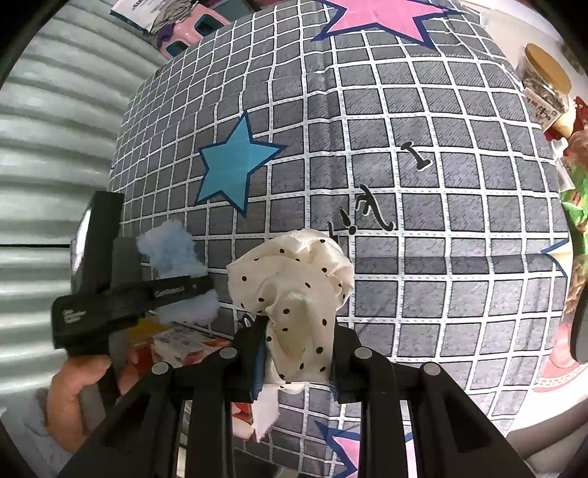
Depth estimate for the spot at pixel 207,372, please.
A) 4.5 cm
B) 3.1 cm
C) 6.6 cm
C
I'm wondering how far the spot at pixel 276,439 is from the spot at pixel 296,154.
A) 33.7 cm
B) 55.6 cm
A
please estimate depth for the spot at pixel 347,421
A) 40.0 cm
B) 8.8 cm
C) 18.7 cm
C
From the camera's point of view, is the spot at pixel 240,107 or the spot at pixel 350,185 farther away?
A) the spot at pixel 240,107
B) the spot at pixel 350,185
A
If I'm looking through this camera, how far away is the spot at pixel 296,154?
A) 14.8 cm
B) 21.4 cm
B
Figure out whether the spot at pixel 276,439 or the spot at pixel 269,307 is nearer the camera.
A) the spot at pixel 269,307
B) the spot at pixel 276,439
A
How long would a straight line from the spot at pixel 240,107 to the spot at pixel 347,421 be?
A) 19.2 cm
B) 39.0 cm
B
